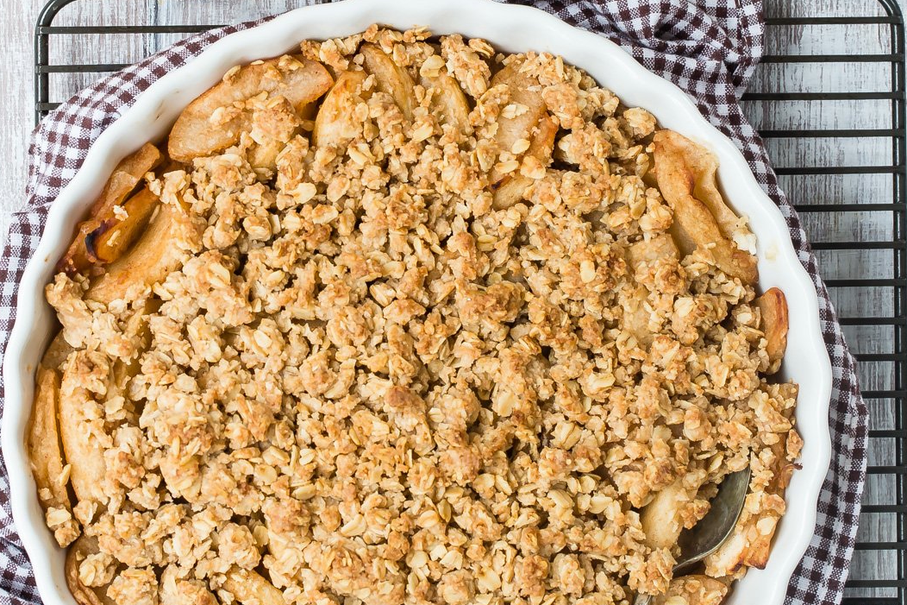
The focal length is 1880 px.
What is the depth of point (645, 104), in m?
0.64
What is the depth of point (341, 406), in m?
0.60
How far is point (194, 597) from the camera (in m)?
0.59
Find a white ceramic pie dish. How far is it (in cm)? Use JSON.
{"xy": [772, 272], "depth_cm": 62.4}
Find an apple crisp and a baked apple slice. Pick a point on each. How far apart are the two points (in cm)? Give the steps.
Apple crisp: at (409, 406), depth: about 59.9 cm
Baked apple slice: at (234, 99), depth: about 62.4 cm
Offset across the image: about 11.4 cm
Depth offset = 62.4 - 59.9 = 2.5 cm
Distance = sqrt(offset across the image^2 + depth offset^2) = sqrt(11.4^2 + 2.5^2) = 11.7 cm
